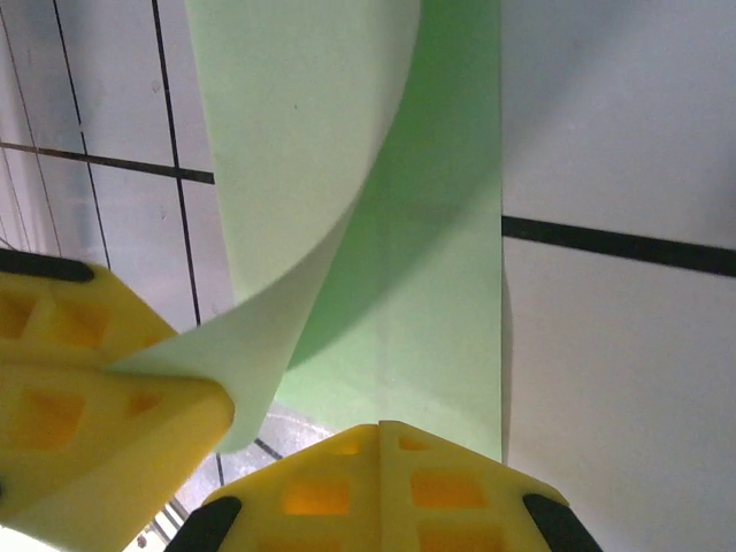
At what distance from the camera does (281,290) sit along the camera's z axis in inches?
3.79

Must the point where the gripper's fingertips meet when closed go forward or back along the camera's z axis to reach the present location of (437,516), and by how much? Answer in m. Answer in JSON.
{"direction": "back", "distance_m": 0.035}

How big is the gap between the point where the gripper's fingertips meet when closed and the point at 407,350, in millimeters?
24

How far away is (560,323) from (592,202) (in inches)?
0.86

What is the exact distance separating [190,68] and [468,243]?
0.358ft

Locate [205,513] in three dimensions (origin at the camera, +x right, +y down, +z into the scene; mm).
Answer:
(-22, 31, 61)

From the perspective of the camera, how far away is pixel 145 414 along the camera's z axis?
3.07 inches

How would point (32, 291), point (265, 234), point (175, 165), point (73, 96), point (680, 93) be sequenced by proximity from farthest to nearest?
point (73, 96) > point (175, 165) > point (265, 234) > point (32, 291) > point (680, 93)

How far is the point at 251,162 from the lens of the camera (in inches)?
5.16

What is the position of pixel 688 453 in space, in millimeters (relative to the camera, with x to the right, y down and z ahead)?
(51, 27, 71)

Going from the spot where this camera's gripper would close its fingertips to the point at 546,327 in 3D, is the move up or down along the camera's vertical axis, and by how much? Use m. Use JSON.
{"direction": "up", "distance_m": 0.026}

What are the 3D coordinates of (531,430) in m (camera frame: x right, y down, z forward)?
(0.033, 0.030, 0.089)

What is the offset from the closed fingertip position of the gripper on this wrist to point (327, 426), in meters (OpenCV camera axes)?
(-0.014, 0.010, 0.046)

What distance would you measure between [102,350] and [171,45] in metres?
0.108

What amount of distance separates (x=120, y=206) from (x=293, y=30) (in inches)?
5.81

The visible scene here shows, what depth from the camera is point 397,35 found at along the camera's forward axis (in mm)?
87

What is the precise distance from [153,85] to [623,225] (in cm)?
15.9

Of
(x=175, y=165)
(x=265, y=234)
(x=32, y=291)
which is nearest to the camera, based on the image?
(x=32, y=291)

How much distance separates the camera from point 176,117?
15.5cm

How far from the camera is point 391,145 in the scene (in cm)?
9.5

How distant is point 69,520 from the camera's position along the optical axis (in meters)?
0.071

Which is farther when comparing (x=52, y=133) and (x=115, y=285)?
(x=52, y=133)

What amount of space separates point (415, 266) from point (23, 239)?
1.409 feet

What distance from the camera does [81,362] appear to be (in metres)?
0.080

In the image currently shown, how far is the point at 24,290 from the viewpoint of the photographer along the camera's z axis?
0.086m

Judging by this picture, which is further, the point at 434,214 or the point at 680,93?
the point at 434,214

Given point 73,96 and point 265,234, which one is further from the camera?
point 73,96
